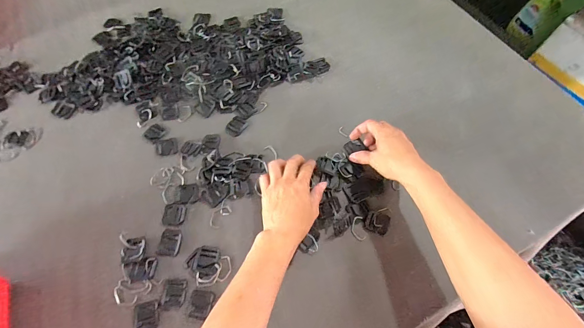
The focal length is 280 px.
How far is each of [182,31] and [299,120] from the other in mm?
323

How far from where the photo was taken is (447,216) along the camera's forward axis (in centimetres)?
32.0

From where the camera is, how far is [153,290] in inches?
14.75

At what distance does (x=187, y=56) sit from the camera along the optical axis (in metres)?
0.542

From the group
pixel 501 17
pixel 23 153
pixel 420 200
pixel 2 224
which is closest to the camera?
pixel 420 200

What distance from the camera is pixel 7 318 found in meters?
0.351

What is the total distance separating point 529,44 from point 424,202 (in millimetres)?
1510

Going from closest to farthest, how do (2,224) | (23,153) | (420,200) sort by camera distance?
(420,200)
(2,224)
(23,153)

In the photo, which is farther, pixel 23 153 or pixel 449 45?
pixel 449 45

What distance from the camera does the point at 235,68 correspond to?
529mm

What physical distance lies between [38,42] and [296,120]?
579 millimetres

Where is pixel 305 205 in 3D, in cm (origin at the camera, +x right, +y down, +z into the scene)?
(1.8, 5.5, 37.3)

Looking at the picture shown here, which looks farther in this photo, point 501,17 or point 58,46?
point 501,17

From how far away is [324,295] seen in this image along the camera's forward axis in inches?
14.96

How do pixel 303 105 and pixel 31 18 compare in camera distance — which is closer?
pixel 303 105

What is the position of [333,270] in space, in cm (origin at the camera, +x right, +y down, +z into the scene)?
(5.8, 14.7, 39.0)

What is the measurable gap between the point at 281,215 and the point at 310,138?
0.171 m

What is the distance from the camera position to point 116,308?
369mm

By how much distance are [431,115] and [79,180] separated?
1.981 feet

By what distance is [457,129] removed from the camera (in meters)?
0.500

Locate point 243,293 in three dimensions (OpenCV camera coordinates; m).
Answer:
(-0.049, 0.131, 0.286)

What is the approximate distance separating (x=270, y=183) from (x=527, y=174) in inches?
16.22

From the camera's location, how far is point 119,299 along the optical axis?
0.370m
